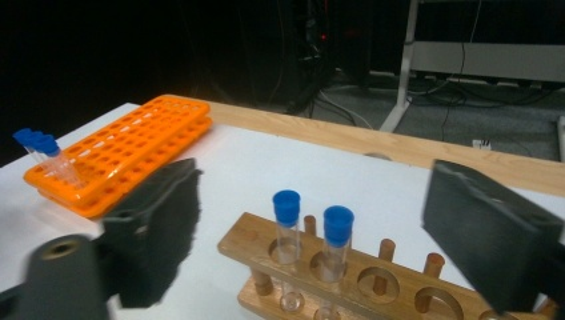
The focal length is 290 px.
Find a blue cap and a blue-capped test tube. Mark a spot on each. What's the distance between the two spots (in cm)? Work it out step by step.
Blue cap: at (337, 215), depth ≈ 15.6 cm
Blue-capped test tube: at (287, 198), depth ≈ 17.2 cm
Offset in the image plane ≈ 2.8 cm
Depth offset = 17.2 − 15.6 = 1.6 cm
Distance = √(offset in the image plane² + depth offset²) = √(2.8² + 1.6²) = 3.2 cm
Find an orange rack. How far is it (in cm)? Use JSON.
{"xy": [119, 155], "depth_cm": 38.1}
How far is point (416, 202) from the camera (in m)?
0.318
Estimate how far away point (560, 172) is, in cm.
35.4
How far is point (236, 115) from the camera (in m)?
0.579
